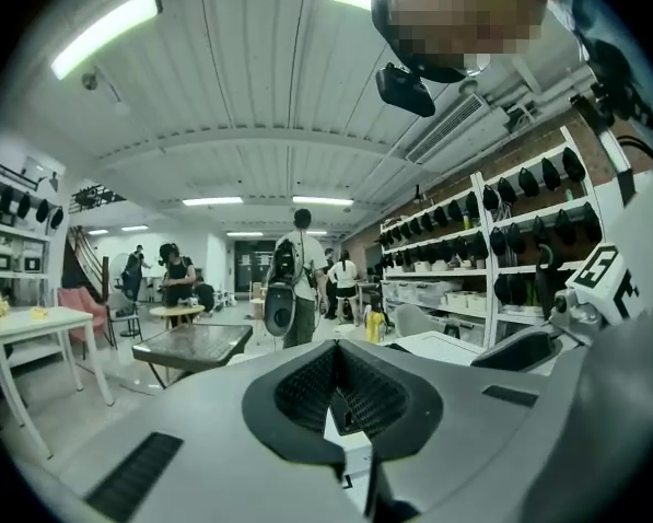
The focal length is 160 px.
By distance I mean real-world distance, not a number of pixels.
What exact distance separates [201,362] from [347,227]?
4917 millimetres

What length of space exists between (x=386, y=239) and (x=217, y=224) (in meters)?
4.88

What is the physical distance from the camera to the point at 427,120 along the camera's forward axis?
5.006ft

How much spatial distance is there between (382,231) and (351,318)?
6.686ft

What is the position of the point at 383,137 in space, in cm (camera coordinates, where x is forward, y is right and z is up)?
(195.5, 79.9, 178.4)

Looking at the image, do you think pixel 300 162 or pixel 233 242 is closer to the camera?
pixel 300 162

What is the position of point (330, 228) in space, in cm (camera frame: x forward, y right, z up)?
(501.5, 13.1, 102.9)

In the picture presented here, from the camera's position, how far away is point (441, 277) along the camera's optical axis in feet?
6.81

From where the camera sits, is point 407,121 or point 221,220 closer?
point 407,121

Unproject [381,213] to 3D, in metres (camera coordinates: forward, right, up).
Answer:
(4.200, 1.461, 1.282)

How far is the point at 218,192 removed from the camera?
3171mm

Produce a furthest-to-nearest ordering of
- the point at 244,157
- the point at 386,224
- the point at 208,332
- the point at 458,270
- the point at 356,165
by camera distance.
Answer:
the point at 386,224 → the point at 356,165 → the point at 244,157 → the point at 458,270 → the point at 208,332

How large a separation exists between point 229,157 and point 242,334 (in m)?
2.64

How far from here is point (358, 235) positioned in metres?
5.41

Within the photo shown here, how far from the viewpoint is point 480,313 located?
1.28 m

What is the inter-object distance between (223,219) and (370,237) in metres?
4.54

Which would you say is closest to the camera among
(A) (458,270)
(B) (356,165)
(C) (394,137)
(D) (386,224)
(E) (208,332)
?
(E) (208,332)

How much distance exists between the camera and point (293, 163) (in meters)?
2.56

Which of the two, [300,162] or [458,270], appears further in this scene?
[300,162]

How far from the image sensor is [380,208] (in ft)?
14.11

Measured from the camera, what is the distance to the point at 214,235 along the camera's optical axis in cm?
454.4

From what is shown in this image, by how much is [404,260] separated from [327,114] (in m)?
2.35

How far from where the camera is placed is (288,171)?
277.3 cm
